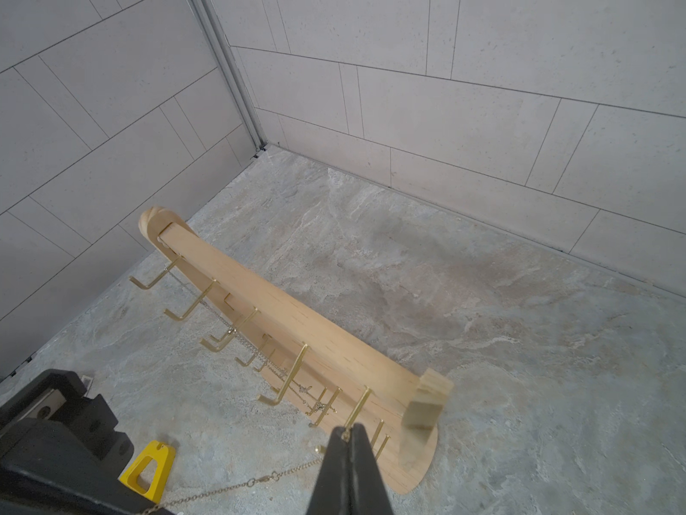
What's the distance from my viewpoint to point column 572, row 237 in cm? Roughly is fine. Answer: 44
Could you estimate how much farther point column 605, row 149 is from the camera than point column 426, row 412 in cm? Roughly is fine. Answer: 23
Estimate, in the real 3D scene, the distance from point column 605, row 149 to point column 258, row 407. Give it in cm. Roughly is fine. Answer: 54
How much distance separates the camera from point column 258, row 407 in cm? Roughly is fine. Answer: 40
Which of the two, point column 677, row 392 or point column 153, row 46, is further from the camera? Answer: point column 153, row 46
From this vantage point, how far off is point column 148, row 476 in cm? Roughly is fine. Answer: 38
Point column 572, row 237 from point column 153, row 46, distance in cm? Roughly is fine. Answer: 80
